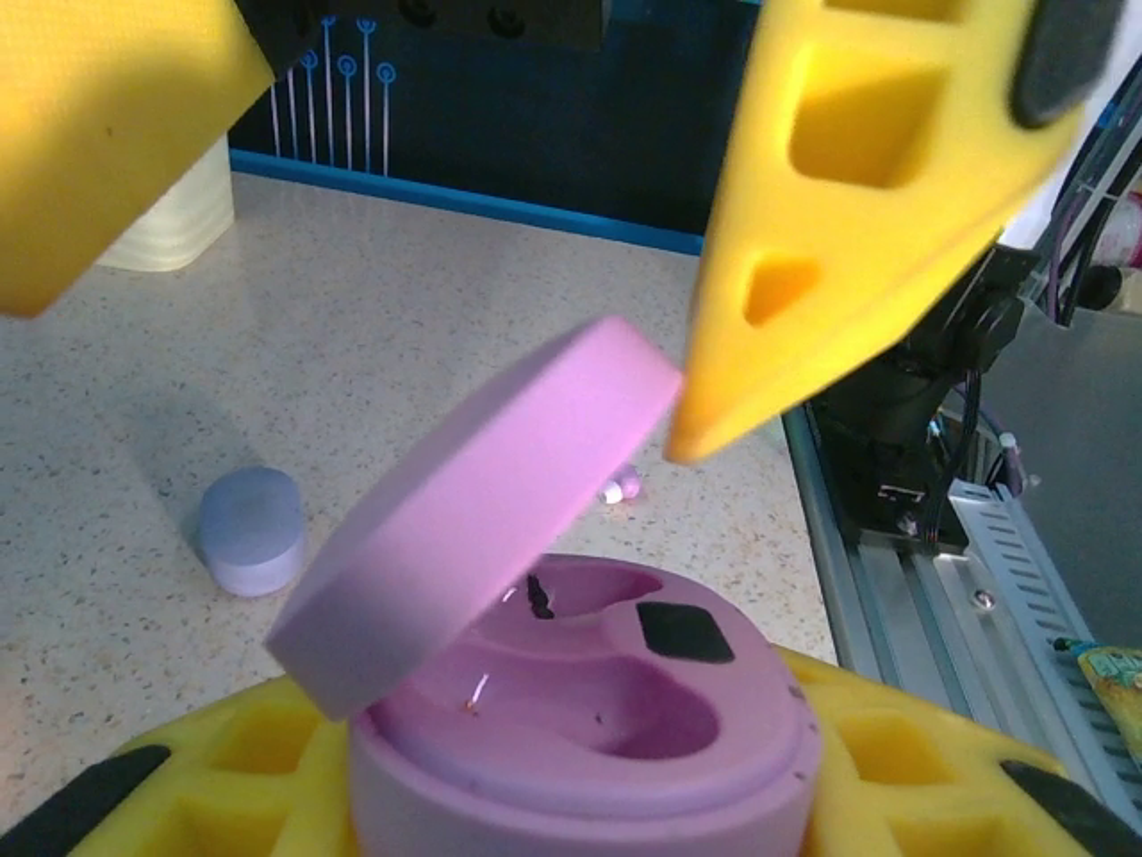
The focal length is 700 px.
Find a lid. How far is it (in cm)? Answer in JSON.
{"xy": [482, 516], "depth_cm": 4.6}
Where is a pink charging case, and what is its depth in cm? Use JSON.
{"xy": [589, 723], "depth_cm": 6.0}
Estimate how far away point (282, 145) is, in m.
0.69
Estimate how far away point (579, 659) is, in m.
0.06
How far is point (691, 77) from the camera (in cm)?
61.9
